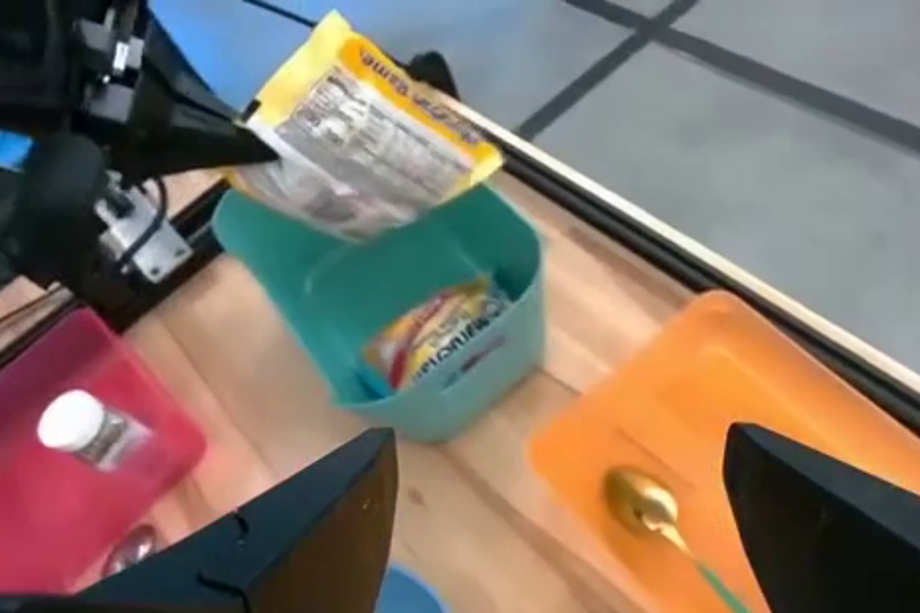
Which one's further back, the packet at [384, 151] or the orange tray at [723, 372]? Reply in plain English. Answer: Comparing the packet at [384, 151] with the orange tray at [723, 372], the object at greater depth is the orange tray.
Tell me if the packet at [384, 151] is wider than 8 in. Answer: No.
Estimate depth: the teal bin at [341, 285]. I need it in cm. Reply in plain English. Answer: Measured from the camera, the teal bin at [341, 285] is 62.3 cm away.
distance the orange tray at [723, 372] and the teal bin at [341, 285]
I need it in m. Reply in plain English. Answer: The straight-line distance between the orange tray at [723, 372] and the teal bin at [341, 285] is 0.360 m.
